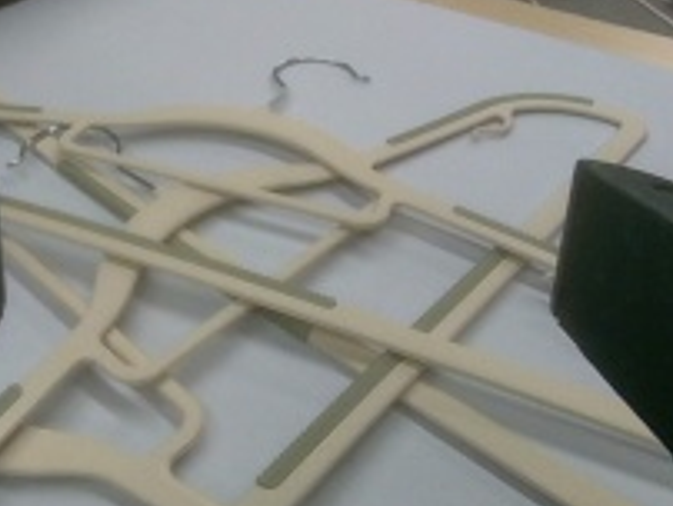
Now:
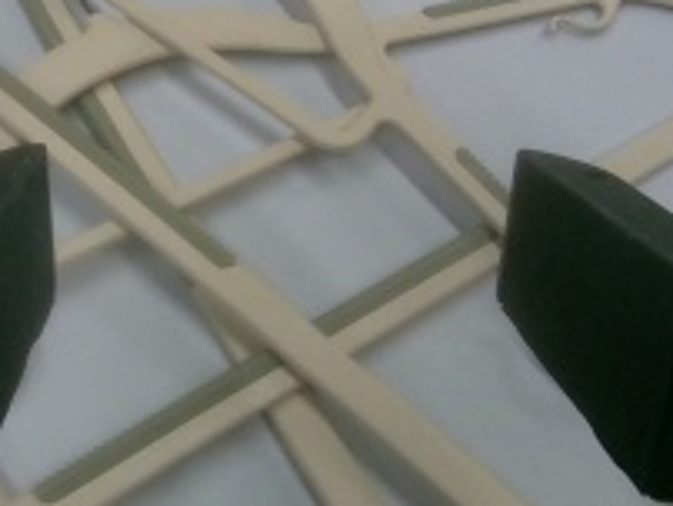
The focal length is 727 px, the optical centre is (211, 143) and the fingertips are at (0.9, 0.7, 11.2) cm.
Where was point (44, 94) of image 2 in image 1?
[147, 235]
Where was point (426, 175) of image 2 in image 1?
[436, 235]
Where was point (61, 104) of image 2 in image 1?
[162, 240]
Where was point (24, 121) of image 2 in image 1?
[139, 254]
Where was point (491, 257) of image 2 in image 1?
[513, 266]
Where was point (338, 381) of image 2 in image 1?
[450, 357]
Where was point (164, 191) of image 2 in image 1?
[259, 281]
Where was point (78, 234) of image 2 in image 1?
[205, 323]
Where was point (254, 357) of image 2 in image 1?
[373, 365]
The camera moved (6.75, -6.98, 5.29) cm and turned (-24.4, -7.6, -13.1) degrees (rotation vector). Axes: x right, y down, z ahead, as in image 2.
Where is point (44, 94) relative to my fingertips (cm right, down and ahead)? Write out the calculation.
Same point in image 1: (147, 235)
Lens distortion: small
With the camera's turn undone = (147, 235) rotated by (24.4, 7.6, 13.1) degrees = (260, -86)
Shift in x = 260 - 44 = 216 px
Pixels from centre = 260 - 211 = 49 px
Depth = (focal length * move right - pixels from centre * move ahead) / shift = (727 * 6.75 - 49 * 5.29) / 216 = (4907.25 - 259.21) / 216 = 4648.04 / 216 = 21.5 cm
Right of the camera = (x - centre x) * depth / focal length = (44 - 211) * 21.5 / 727 = -4.9 cm
Down from the camera = (y - centre y) * depth / focal length = (94 - 143) * 21.5 / 727 = -1.4 cm
From the fingertips = (right, down, depth) - fingertips = (-4.9, -1.4, 21.5) - (0.9, 0.7, 11.2) = (-5.8, -2.1, 10.3) cm
Between the fingers? no
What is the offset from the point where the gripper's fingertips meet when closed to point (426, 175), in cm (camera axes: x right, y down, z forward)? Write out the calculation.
Same point in image 1: (436, 235)
Lens distortion: small
With the camera's turn undone = (436, 235) rotated by (24.4, 7.6, 13.1) degrees = (562, -17)
Shift in y = -17 - 175 = -192 px
Pixels from centre = -17 - 143 = -160 px
Depth = (focal length * move down - pixels from centre * move ahead) / shift = (727 * (-6.98) - (-160) * 5.29) / (-192) = (-5074.46 - (-846.4)) / (-192) = -4228.06 / (-192) = 22.0 cm
Right of the camera = (x - centre x) * depth / focal length = (426 - 211) * 22.0 / 727 = 6.5 cm
Down from the camera = (y - centre y) * depth / focal length = (175 - 143) * 22.0 / 727 = 1.0 cm
From the fingertips = (right, down, depth) - fingertips = (6.5, 1.0, 22.0) - (0.9, 0.7, 11.2) = (5.6, 0.3, 10.8) cm
Between the fingers? no
